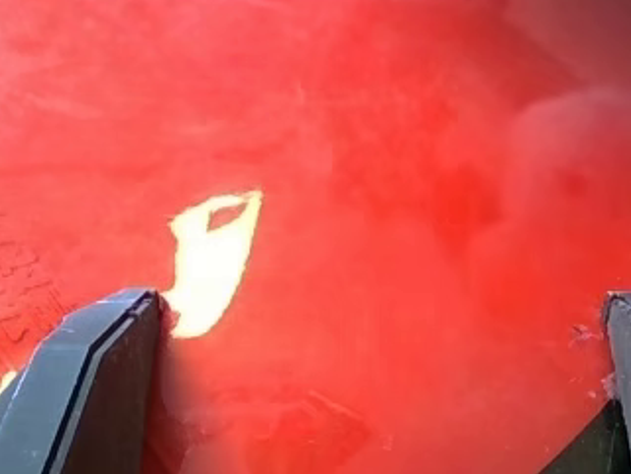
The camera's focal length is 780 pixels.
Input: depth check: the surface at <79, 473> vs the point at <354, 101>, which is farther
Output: Looks like the point at <354, 101>.
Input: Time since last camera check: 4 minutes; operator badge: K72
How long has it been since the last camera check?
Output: It has been 4 minutes since the last camera check.
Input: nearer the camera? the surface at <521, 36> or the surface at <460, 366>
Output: The surface at <460, 366>, by the look of it.
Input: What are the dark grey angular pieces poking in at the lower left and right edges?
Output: They look like the fingers of the gripper that the camera is mounted on.
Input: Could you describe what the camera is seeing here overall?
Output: A hazy, bright red surface fills nearly the whole view, with a glowing pale yellow patch left of centre. Dark grey gripper fingers reach in from the lower left and right edges. It isn't clear what the red surface belongs to.
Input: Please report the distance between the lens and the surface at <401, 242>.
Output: Looks like 13.2 cm.
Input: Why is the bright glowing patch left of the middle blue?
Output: It isn't blue; the glowing patch is pale yellow, nearly white.
